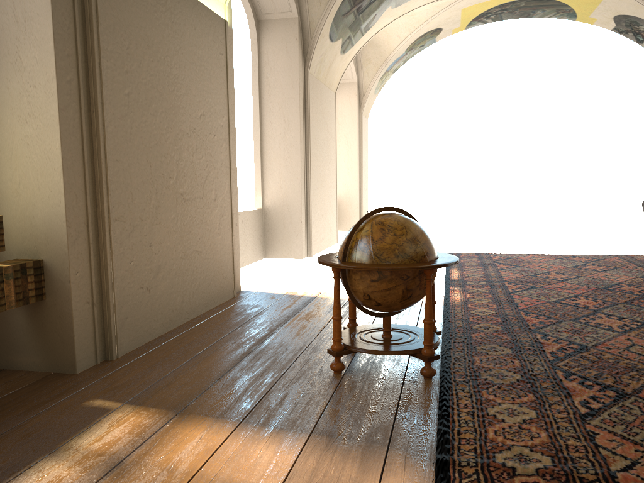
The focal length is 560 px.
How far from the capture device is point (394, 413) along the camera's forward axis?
4019 mm

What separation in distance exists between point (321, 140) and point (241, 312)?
24.9 ft

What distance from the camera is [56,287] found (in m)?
4.91

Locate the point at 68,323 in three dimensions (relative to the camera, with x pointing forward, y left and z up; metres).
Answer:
(4.93, 2.24, -0.63)

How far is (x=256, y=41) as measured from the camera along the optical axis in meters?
12.1

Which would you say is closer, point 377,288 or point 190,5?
point 377,288

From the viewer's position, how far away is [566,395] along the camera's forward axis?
4226 millimetres

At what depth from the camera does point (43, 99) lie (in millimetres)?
4719

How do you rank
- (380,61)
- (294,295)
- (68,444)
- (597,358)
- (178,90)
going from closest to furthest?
(68,444), (597,358), (178,90), (294,295), (380,61)

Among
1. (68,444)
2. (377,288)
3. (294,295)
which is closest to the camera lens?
(68,444)

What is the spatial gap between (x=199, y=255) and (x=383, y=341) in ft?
10.3

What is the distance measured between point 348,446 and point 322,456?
0.20 meters

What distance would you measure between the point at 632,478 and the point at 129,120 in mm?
5103

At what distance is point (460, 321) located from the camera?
659 cm

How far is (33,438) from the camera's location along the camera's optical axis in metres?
3.69

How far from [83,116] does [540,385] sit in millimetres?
4541

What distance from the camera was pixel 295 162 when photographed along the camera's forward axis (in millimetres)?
12357

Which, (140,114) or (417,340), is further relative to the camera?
(140,114)

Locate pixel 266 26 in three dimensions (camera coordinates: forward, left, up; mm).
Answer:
(12141, 1212, 4919)

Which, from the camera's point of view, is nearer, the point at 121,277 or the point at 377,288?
the point at 377,288

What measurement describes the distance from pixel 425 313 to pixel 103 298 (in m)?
3.00

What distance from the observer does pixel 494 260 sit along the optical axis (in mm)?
11798

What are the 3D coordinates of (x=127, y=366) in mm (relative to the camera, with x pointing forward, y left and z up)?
(5168, 1804, -1054)
